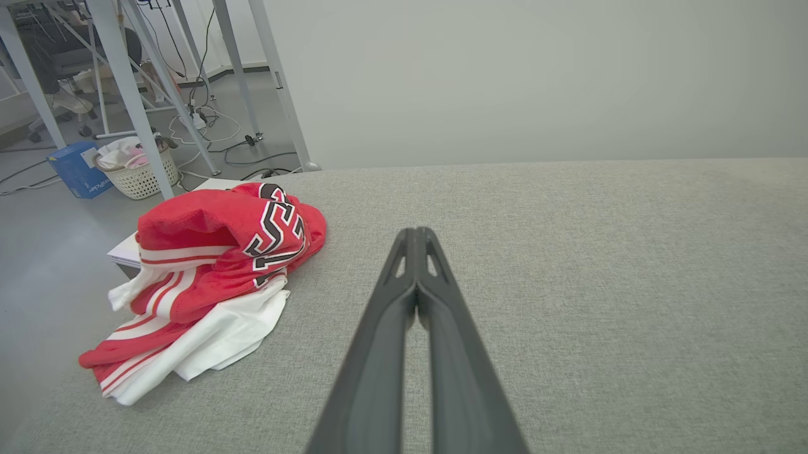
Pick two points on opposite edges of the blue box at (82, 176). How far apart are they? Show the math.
Physical size ~ 21.8 cm
Edges: (68, 145), (92, 197)
Size in pixels = sqrt((92 - 68)**2 + (197 - 145)**2) = 57 px
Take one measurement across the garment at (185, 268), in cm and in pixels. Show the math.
Physical size ~ 8.5 cm
Edges: (147, 213), (213, 308)
Size in pixels = sqrt((213 - 147)**2 + (308 - 213)**2) = 116 px
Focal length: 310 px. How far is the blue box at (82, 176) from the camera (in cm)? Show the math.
Depth = focal length * physical size / size in pixels = 310 * 21.8 / 57 = 118.6 cm
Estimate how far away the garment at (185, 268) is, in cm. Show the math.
Depth = focal length * physical size / size in pixels = 310 * 8.5 / 116 = 22.7 cm
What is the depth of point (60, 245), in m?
1.01
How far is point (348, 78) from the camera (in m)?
0.61
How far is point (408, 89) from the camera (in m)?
0.60
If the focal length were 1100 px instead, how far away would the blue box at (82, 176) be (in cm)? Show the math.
Depth = focal length * physical size / size in pixels = 1100 * 21.8 / 57 = 420.7 cm
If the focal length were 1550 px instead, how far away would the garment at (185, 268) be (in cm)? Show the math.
Depth = focal length * physical size / size in pixels = 1550 * 8.5 / 116 = 113.6 cm
